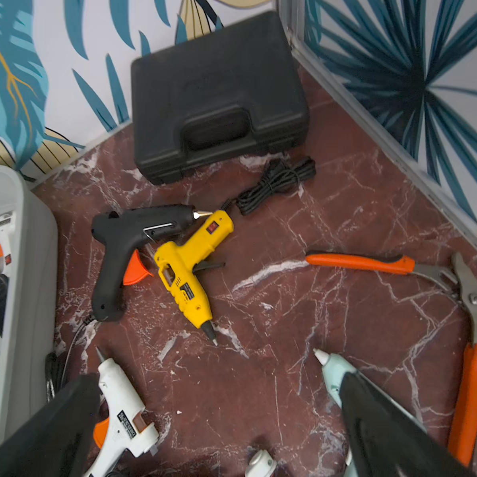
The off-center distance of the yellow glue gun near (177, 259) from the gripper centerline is 0.05 m to the left.
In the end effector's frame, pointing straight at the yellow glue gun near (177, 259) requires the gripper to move down.
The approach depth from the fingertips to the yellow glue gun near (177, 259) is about 0.23 m.
